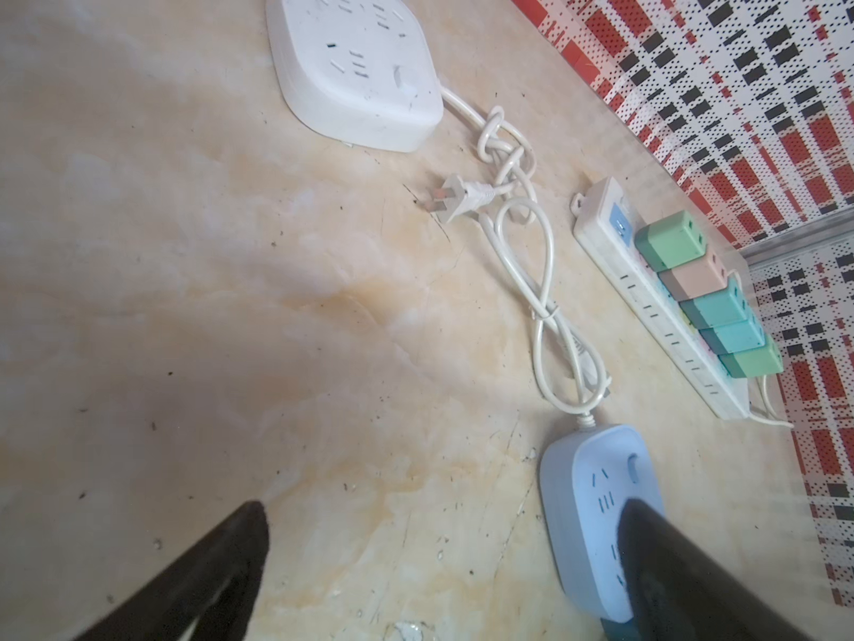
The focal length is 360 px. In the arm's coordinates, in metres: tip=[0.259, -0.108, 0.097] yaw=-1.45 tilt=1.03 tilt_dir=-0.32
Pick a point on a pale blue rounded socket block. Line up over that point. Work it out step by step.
Pale blue rounded socket block: at (721, 308)
Spot straight below the gripper: (327, 506)
Error right in the image ≈ 0.352 m
Error up in the image ≈ 0.160 m
Image right, in the arm's axes = (cos(yaw), sin(yaw)) = (cos(-1.45), sin(-1.45)) = (0.121, -0.993)
Image up, in the arm's axes = (-sin(yaw), cos(yaw)) = (0.993, 0.121)
Move = error right × image right + error up × image up = 0.352 × (0.121, -0.993) + 0.160 × (0.993, 0.121) = (0.201, -0.330) m
Target = tip + move = (0.259, -0.108) + (0.201, -0.330) = (0.460, -0.438) m
Distance to move = √(0.201² + (-0.330)²) = 0.386 m
Lined up already (within 0.02 m)? 0.386 ≥ 0.02, so no
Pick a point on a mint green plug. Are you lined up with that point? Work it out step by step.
Mint green plug: at (671, 241)
Spot straight below the gripper: (327, 506)
Error right in the image ≈ 0.275 m
Error up in the image ≈ 0.203 m
Image right, in the arm's axes = (cos(yaw), sin(yaw)) = (cos(-1.45), sin(-1.45)) = (0.121, -0.993)
Image up, in the arm's axes = (-sin(yaw), cos(yaw)) = (0.993, 0.121)
Move = error right × image right + error up × image up = 0.275 × (0.121, -0.993) + 0.203 × (0.993, 0.121) = (0.235, -0.249) m
Target = tip + move = (0.259, -0.108) + (0.235, -0.249) = (0.494, -0.357) m
Distance to move = √(0.235² + (-0.249)²) = 0.342 m
Lined up (within 0.02 m)? 0.342 ≥ 0.02, so no
